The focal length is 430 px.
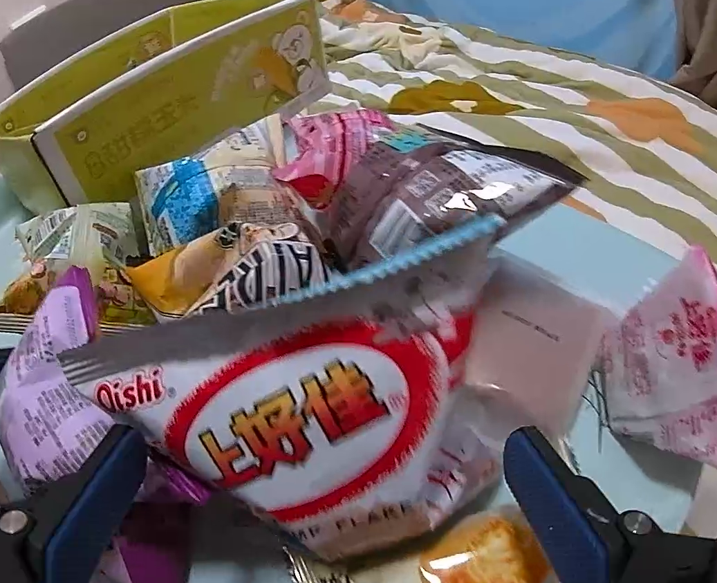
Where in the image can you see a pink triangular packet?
(695,384)

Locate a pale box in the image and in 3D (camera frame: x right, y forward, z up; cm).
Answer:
(536, 350), at (7.6, 16.8, -2.4)

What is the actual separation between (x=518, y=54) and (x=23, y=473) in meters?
1.15

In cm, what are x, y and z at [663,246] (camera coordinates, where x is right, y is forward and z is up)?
(42.9, 48.0, 6.7)

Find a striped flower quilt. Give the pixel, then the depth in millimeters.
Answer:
(598,115), 694 millimeters

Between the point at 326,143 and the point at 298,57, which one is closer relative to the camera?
the point at 326,143

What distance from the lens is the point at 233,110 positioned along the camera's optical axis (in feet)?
1.06

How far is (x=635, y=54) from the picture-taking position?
1024mm

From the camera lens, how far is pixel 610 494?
14.8 cm

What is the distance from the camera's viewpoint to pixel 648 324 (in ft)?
0.50

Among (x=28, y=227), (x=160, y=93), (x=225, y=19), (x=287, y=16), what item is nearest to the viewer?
(x=28, y=227)

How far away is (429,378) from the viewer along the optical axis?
110 mm

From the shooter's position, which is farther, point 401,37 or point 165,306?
point 401,37

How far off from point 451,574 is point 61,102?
0.56 metres

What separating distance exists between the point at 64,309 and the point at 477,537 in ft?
0.53

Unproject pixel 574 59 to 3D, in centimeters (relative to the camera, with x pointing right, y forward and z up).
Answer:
(53.7, 82.4, 56.3)

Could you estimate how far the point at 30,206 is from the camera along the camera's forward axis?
12.46 inches

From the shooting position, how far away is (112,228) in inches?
8.45

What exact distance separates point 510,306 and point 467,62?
3.085ft

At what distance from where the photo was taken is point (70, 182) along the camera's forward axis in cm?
22.9
